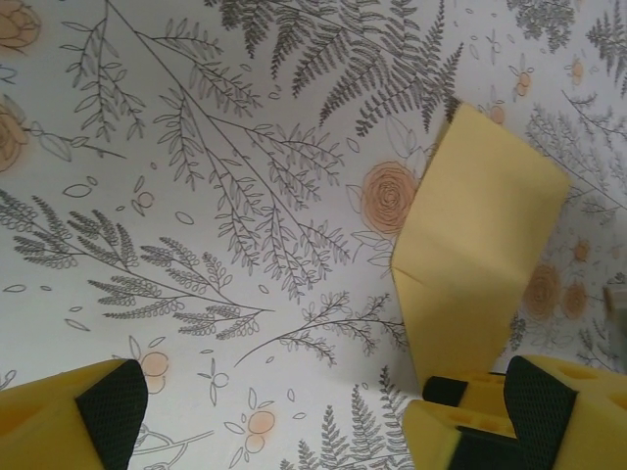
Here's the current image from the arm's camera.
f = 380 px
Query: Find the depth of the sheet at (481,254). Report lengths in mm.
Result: 238
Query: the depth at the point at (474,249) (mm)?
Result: 235
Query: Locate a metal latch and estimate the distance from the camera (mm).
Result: Not in view.
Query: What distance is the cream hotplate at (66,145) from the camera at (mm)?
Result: Cream hotplate not found.
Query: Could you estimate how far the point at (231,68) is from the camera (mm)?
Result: 165
